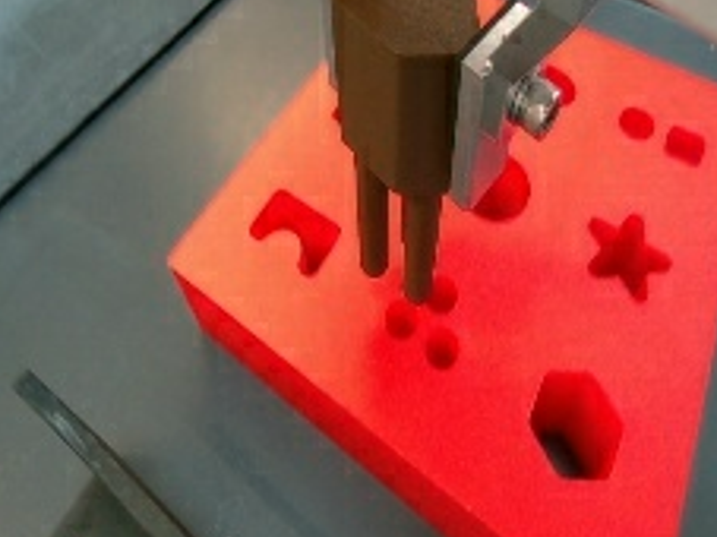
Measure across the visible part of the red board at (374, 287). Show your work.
Real size ≈ 24.2 cm
Edge pixels: (177, 248), (713, 355)
Size in the image = √((713 - 177)² + (355 - 248)²) = 547 px
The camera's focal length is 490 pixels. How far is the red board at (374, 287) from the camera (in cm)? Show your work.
Distance from the camera = focal length × real size / size in the image = 490 × 24.2 / 547 = 21.7 cm
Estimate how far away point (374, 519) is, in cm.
22.4
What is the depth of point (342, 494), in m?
0.23
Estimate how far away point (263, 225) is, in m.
0.25
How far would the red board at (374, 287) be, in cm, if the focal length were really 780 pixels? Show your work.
Distance from the camera = focal length × real size / size in the image = 780 × 24.2 / 547 = 34.5 cm
